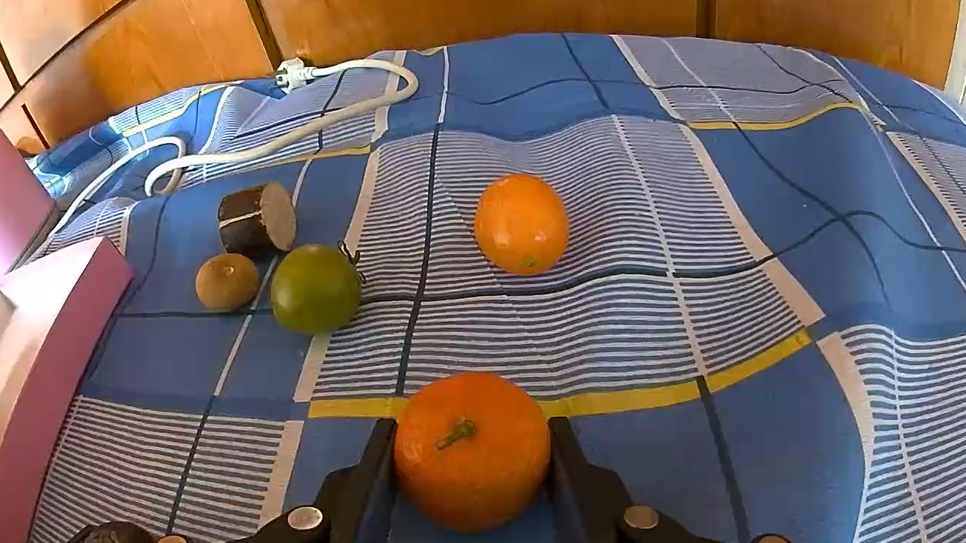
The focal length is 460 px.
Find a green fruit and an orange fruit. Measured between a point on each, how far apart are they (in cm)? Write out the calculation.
Green fruit: pixel (313, 287), depth: about 15.0 cm
Orange fruit: pixel (519, 227), depth: about 15.2 cm
Difference in the image plane: about 7.3 cm
Depth difference = 15.2 - 15.0 = 0.2 cm
Straight-line distance = sqrt(difference in the image plane^2 + depth difference^2) = sqrt(7.3^2 + 0.2^2) = 7.3 cm
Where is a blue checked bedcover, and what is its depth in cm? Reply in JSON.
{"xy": [806, 314], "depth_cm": 12.2}
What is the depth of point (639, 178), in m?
0.19
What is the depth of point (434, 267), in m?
0.18
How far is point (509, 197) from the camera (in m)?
0.15
